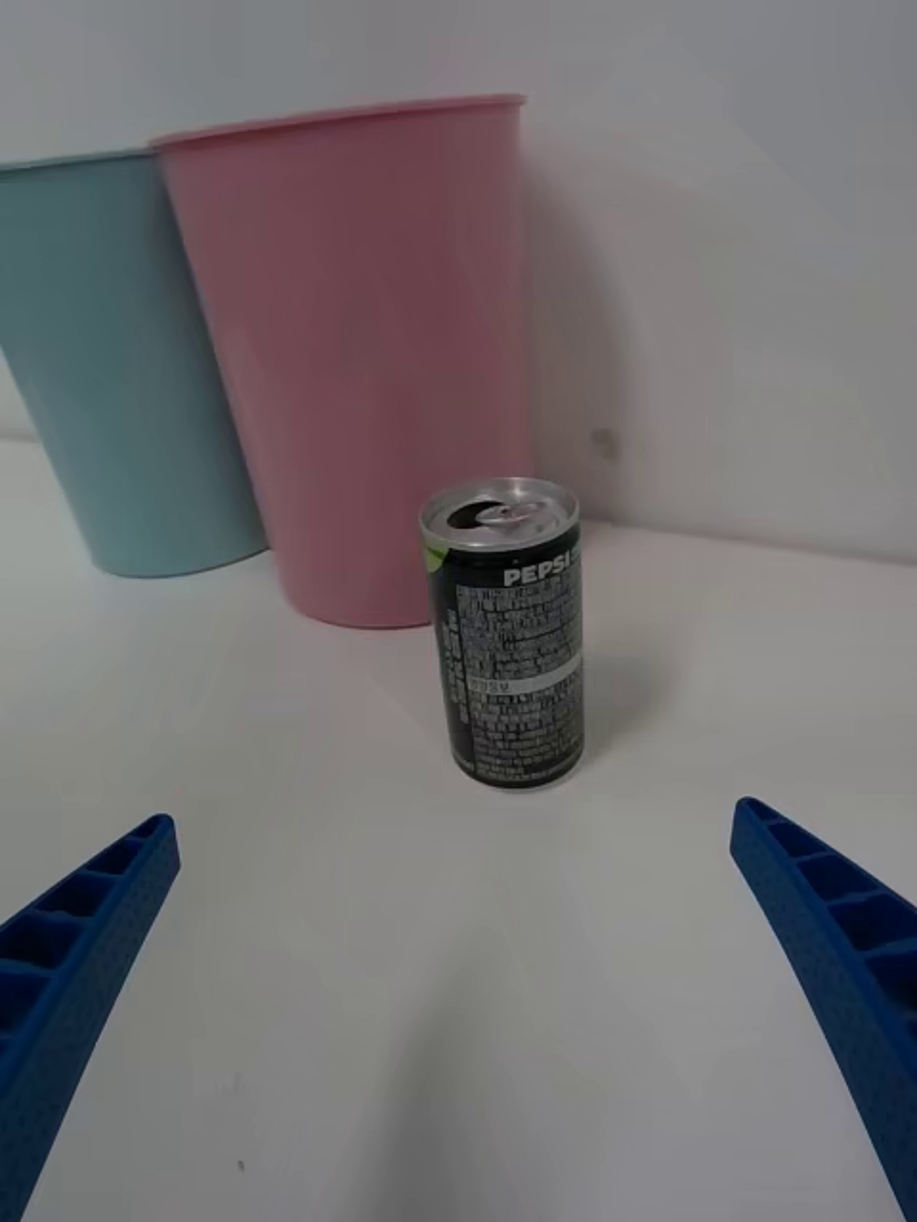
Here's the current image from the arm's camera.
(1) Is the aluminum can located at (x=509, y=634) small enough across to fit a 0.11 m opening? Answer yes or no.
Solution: Yes
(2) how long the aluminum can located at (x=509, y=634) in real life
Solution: Roughly 0.113 m at its longest.
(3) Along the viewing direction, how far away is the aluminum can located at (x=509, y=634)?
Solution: Around 0.243 m.
